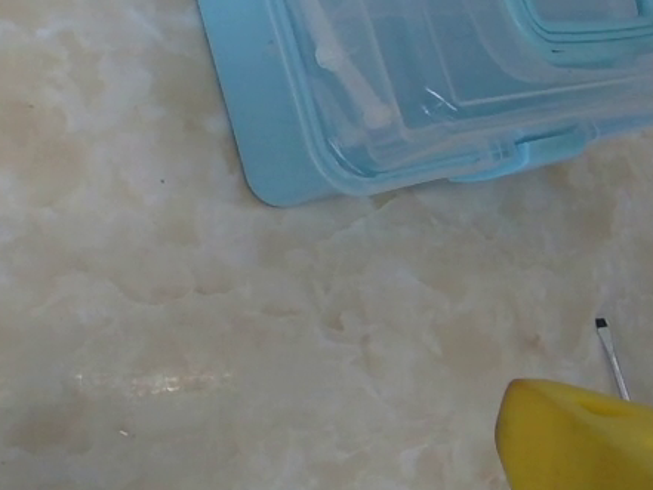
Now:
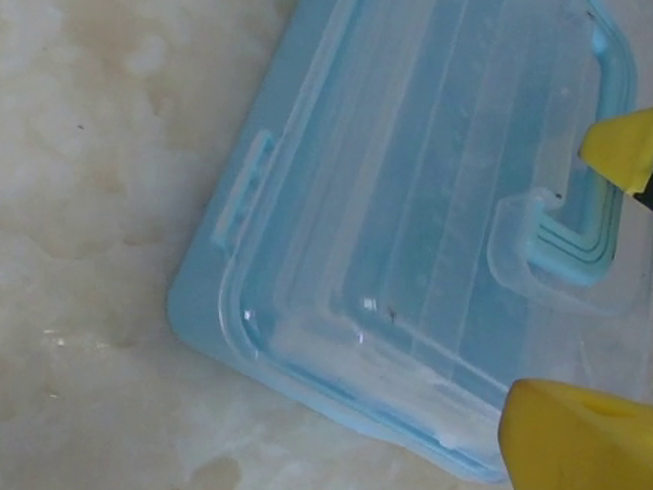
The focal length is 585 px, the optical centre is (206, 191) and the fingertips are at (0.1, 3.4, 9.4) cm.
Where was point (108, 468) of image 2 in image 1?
out of view
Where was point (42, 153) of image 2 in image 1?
[127, 203]
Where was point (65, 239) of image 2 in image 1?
[144, 284]
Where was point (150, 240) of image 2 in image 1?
[220, 291]
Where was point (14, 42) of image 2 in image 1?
[108, 100]
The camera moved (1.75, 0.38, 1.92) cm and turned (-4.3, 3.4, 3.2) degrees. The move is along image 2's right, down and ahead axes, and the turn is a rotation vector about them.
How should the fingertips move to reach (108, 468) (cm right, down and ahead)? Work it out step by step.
Match in image 1: out of view, so can't triangulate
Depth by eye: about 23.9 cm
Right of the camera = (x - centre x) * depth / focal length = (108 - 206) * 23.9 / 585 = -4.0 cm
Down from the camera = (y - centre y) * depth / focal length = (468 - 191) * 23.9 / 585 = 11.3 cm
From the fingertips = (right, down, depth) - fingertips = (-4.0, 11.3, 23.9) - (0.1, 3.4, 9.4) = (-4.1, 7.9, 14.5) cm
Between the fingers? no
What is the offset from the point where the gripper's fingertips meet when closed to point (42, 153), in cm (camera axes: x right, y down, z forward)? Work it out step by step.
Match in image 1: (127, 203)
Lens distortion: small
With the camera's turn undone = (127, 203) rotated by (4.3, -3.4, -3.2) degrees = (91, 164)
Disparity in x = 91 - 42 = 49 px
Pixels from centre = 91 - 206 = -115 px
Depth = (focal length * move right - pixels from centre * move ahead) / disparity = (585 * 1.75 - (-115) * 1.92) / 49 = (1023.75 - (-220.8)) / 49 = 1244.55 / 49 = 25.4 cm
Right of the camera = (x - centre x) * depth / focal length = (42 - 206) * 25.4 / 585 = -7.1 cm
Down from the camera = (y - centre y) * depth / focal length = (153 - 191) * 25.4 / 585 = -1.6 cm
From the fingertips = (right, down, depth) - fingertips = (-7.1, -1.6, 25.4) - (0.1, 3.4, 9.4) = (-7.2, -5.0, 16.0) cm
Between the fingers? no
